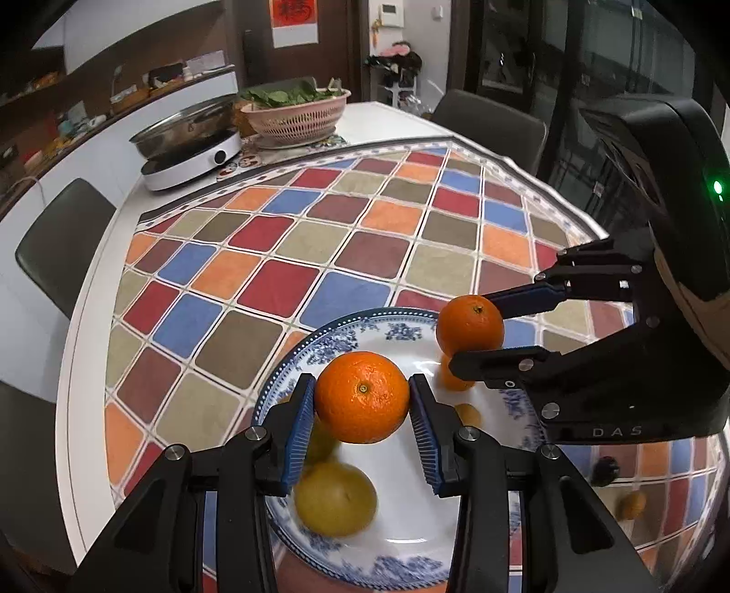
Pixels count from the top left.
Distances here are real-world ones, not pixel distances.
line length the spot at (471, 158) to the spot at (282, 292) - 477 mm
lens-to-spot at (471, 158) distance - 487 mm
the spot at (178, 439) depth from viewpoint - 180 mm
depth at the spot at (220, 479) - 54 mm
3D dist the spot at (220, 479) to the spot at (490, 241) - 353 mm
